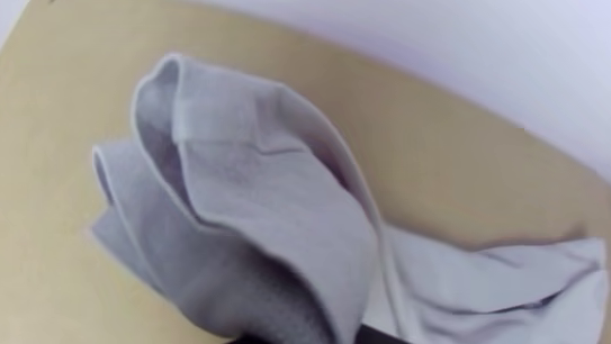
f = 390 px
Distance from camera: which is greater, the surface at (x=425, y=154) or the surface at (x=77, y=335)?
The surface at (x=425, y=154)
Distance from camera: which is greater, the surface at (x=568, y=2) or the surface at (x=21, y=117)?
The surface at (x=568, y=2)
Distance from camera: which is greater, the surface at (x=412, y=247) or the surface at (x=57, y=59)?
The surface at (x=412, y=247)
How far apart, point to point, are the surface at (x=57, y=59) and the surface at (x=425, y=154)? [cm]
Approx. 34.5 centimeters
